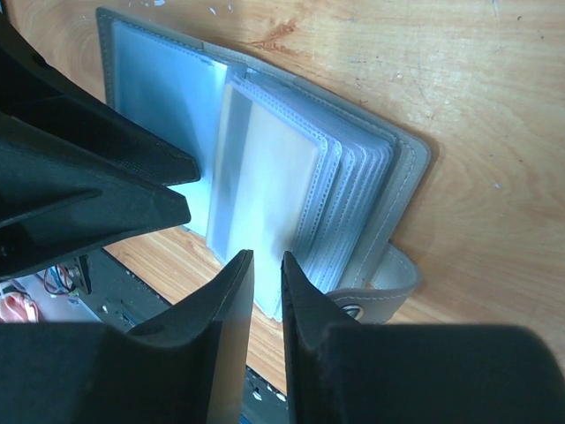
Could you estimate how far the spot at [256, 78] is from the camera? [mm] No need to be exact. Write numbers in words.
one hundred forty-five millimetres

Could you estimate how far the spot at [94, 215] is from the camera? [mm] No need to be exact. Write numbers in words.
one hundred fifty-two millimetres

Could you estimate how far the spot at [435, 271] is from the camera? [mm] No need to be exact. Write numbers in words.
one hundred thirty-six millimetres

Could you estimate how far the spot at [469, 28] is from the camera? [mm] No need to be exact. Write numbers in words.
one hundred two millimetres

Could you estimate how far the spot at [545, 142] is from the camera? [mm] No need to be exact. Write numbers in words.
one hundred millimetres

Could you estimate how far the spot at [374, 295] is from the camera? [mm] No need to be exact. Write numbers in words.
one hundred twenty-five millimetres

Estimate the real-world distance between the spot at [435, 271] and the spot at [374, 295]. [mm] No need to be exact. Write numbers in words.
twenty-seven millimetres

